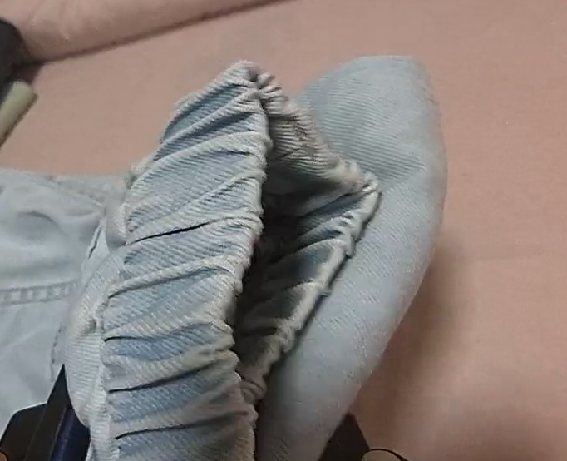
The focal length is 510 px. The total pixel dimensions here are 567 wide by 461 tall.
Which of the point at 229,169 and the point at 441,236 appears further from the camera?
the point at 441,236

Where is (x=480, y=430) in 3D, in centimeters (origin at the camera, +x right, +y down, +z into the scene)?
(6.7, 6.4, 15.1)

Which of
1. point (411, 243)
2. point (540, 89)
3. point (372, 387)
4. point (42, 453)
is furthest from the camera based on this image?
point (540, 89)

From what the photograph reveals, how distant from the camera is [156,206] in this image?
0.084 metres

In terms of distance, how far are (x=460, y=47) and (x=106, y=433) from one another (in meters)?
0.285

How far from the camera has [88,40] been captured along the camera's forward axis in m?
0.436

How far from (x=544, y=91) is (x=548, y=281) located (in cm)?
11.6

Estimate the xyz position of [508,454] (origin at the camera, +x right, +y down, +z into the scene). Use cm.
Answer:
(7.5, 7.0, 14.3)

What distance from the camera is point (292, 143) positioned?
9.1cm

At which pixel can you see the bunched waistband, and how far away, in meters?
(182, 296), 0.076 meters

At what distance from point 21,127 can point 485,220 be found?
1.175 feet

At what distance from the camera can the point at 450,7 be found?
1.018ft

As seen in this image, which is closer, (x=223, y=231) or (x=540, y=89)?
(x=223, y=231)

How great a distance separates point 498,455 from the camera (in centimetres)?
14.3

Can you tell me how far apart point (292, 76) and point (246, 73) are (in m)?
0.231

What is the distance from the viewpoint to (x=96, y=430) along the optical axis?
0.074 meters

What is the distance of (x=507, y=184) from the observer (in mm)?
210

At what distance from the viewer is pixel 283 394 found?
8.4 centimetres
